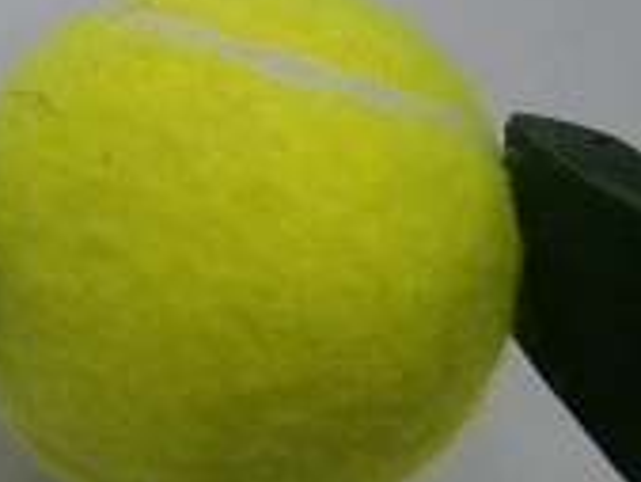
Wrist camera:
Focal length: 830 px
Q1. How far away does the tennis ball near x=240, y=244 sit from the point where this was shot? A rough figure will do. Write numbers in words.
A1. seven centimetres

Q2. Which of these two is further from the camera: the spot at pixel x=434, y=13, the spot at pixel x=73, y=332?
A2. the spot at pixel x=434, y=13

Q3. The spot at pixel x=612, y=104 is how far from the camera? A rough figure will do. Write numbers in words.
A3. twenty-two centimetres

Q4. How far back from the lens is the spot at pixel x=403, y=271? A rough figure will do. Write numbers in words.
A4. seven centimetres

Q5. How far into the scene is the spot at pixel x=635, y=415, counting from the camera? A rough figure will do. Write numbers in words.
A5. eight centimetres

